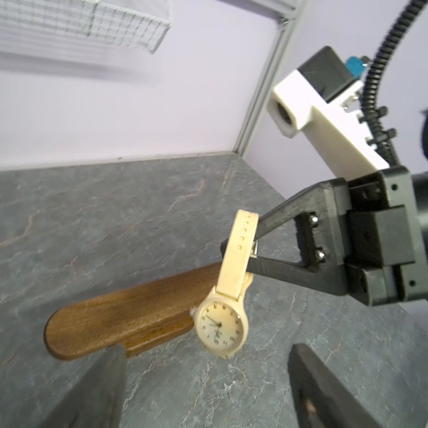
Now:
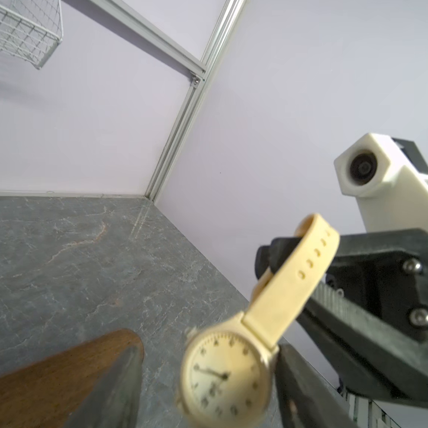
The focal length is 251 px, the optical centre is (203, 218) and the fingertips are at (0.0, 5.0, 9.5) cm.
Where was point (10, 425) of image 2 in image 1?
[172, 306]
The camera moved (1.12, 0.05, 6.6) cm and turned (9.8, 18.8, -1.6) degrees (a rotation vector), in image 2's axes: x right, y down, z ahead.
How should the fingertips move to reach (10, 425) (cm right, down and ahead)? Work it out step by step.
Match in image 1: (172, 306)
Lens distortion: small
Corrected for the turn = (172, 306) rotated by (-9.8, -18.8, 1.6) degrees = (70, 369)
Parallax in x = 70 − 10 = 60 px
Pixels from centre = 70 − 203 = -133 px
Depth = (focal length × move right − pixels from centre × move ahead) ÷ parallax = (251 × 1.12 − (-133) × 6.6) ÷ 60 = (281.12 − (-877.8)) ÷ 60 = 1158.92 ÷ 60 = 19.3 cm
Right of the camera ≈ -14.9 cm
Down from the camera ≈ 15.0 cm
From the fingertips = (right, down, depth) − fingertips = (-14.9, 15.0, 19.3) − (0.0, 5.0, 9.5) = (-14.9, 10.0, 9.8) cm
Between the fingers? no
